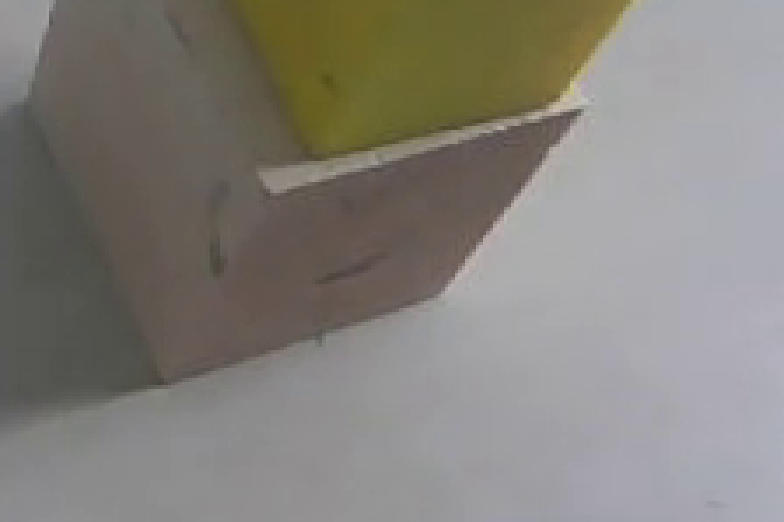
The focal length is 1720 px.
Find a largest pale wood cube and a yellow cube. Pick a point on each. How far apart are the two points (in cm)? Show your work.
Largest pale wood cube: at (253, 246), depth ≈ 34.3 cm
Yellow cube: at (407, 12), depth ≈ 29.3 cm
Difference across the image ≈ 4.5 cm
Depth difference = 34.3 - 29.3 = 5.0 cm
Straight-line distance = sqrt(difference across the image^2 + depth difference^2) = sqrt(4.5^2 + 5.0^2) = 6.7 cm
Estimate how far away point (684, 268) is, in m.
0.454
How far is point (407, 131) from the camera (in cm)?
33.5
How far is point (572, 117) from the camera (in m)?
0.359
